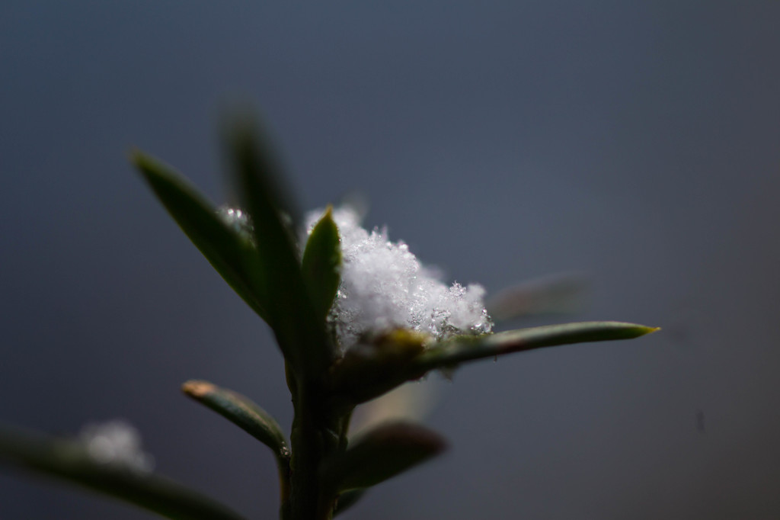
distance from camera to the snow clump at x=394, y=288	3 cm
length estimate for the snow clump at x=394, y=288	1 cm
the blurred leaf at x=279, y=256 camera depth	2 cm
